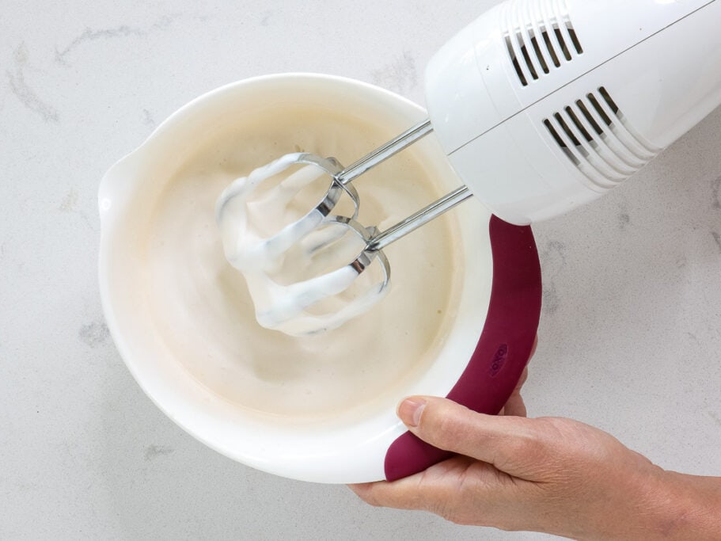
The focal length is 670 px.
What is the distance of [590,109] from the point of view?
1.36 ft

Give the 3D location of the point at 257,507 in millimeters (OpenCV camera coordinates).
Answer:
(-110, 252, 712)

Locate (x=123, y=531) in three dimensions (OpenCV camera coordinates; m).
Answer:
(-0.25, 0.28, 0.71)

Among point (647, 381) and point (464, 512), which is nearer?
point (464, 512)

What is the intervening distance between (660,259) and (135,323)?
1.79 feet

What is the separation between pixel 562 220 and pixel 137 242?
435mm

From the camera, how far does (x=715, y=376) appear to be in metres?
0.72

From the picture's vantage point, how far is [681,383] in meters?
0.72

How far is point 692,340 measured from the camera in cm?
72

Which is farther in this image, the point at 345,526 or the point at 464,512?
the point at 345,526

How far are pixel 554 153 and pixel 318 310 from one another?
311mm

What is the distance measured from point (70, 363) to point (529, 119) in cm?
53

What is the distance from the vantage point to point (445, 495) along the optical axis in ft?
1.84

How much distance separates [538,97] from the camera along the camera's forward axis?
42 cm

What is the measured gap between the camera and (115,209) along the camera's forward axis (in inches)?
23.2

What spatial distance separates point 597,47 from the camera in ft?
1.31

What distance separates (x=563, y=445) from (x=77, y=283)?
50cm

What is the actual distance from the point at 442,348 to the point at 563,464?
0.17 metres

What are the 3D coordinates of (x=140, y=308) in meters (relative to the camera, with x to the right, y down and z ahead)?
(-0.21, 0.04, 0.64)

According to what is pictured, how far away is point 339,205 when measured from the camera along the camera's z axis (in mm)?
687

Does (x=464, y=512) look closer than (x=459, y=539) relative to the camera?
Yes
